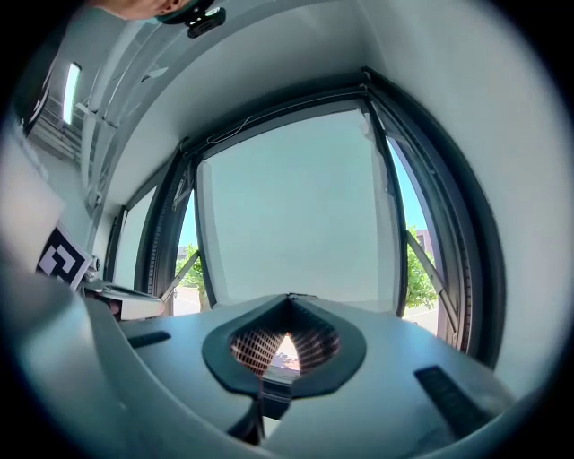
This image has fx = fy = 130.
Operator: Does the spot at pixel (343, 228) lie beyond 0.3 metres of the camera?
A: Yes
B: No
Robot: A
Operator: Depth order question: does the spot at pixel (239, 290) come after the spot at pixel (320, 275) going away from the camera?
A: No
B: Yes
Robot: B
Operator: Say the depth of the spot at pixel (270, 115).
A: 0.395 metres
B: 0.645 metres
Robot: A
